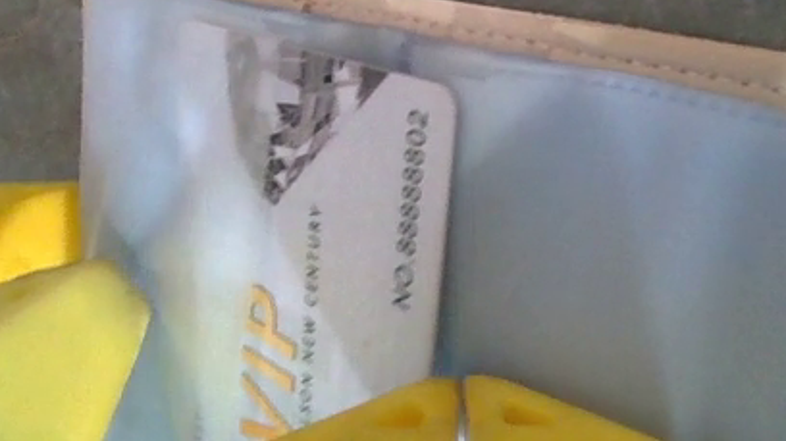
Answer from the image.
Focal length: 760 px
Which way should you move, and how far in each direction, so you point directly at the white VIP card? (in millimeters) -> Left by 23 millimeters, then up by 10 millimeters.
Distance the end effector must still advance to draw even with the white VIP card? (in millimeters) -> 16 millimeters.
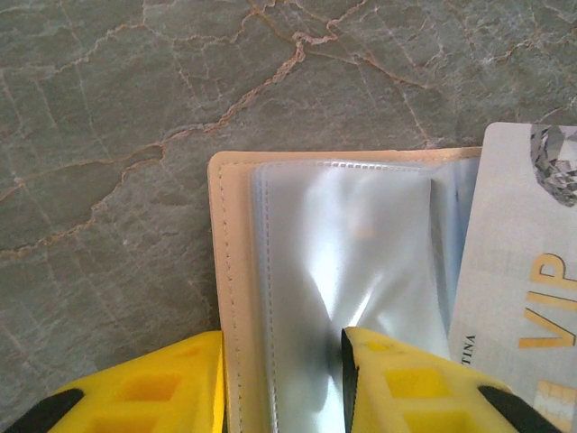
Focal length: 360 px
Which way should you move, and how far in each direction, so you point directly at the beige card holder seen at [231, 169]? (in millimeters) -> Left by 16 millimeters, then up by 41 millimeters.
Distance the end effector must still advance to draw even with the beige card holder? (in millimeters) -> 26 millimeters.
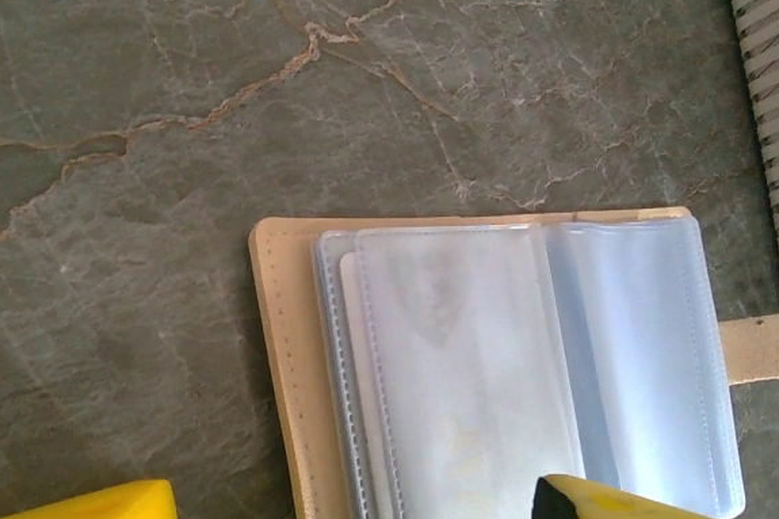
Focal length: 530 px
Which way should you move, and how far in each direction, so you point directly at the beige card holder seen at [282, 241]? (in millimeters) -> Left by 14 millimeters, then up by 37 millimeters.
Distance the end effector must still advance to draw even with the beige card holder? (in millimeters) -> 33 millimeters.
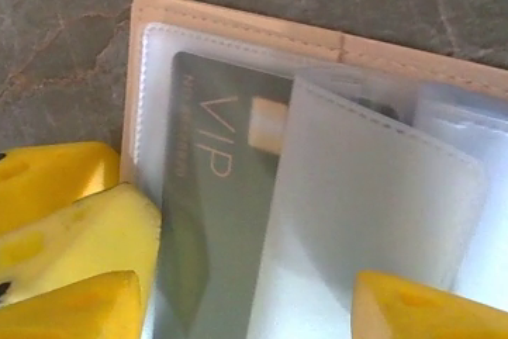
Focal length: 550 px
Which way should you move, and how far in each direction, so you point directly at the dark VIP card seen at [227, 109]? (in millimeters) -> Left by 5 millimeters, then up by 14 millimeters.
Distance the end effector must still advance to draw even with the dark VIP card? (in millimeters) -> 43 millimeters.
